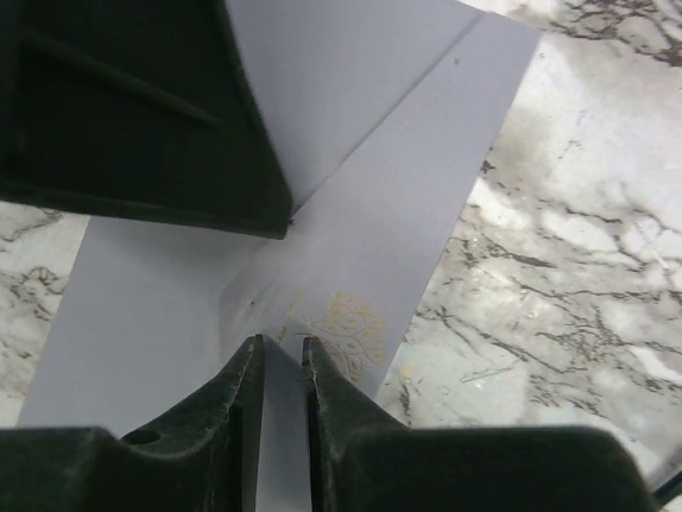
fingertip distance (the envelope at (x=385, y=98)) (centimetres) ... 8.5
